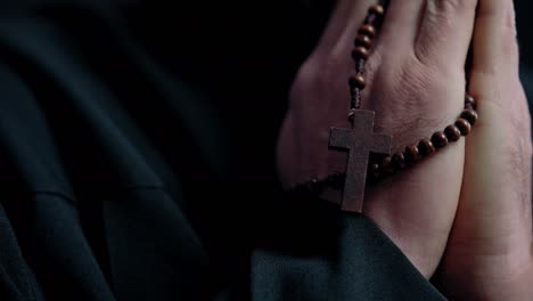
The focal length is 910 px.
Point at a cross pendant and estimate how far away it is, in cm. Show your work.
Position in the image: (358, 155)
Edges: (351, 210), (363, 110)
Span in the image = sqrt((363 - 351)^2 + (210 - 110)^2) = 101 px
True span: about 4.4 cm
Distance from the camera = focal length * true span / span in the image = 910 * 4.4 / 101 = 39.6 cm
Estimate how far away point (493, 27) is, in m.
0.41
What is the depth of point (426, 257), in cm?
41.3
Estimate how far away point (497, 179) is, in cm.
40.4
